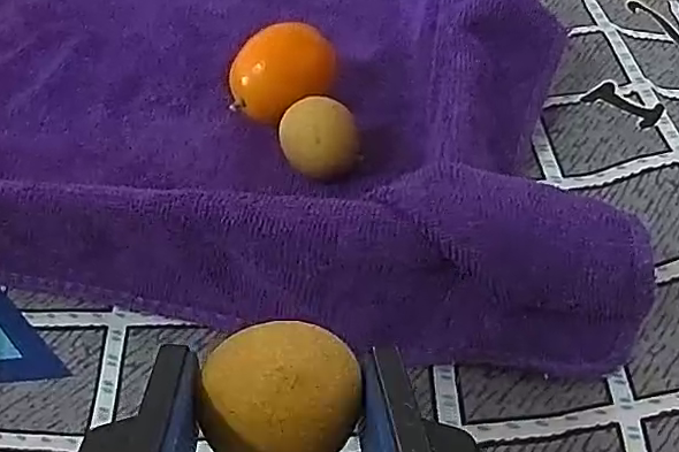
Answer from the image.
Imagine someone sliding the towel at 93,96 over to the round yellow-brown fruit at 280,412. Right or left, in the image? right
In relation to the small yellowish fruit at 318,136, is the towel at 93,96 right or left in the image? left
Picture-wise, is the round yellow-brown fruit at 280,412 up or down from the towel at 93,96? down
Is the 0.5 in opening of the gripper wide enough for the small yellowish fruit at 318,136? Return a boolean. false
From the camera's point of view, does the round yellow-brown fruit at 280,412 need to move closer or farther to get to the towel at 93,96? farther
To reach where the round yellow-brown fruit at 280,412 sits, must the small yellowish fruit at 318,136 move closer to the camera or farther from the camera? closer
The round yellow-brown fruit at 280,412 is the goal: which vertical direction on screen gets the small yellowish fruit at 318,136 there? down
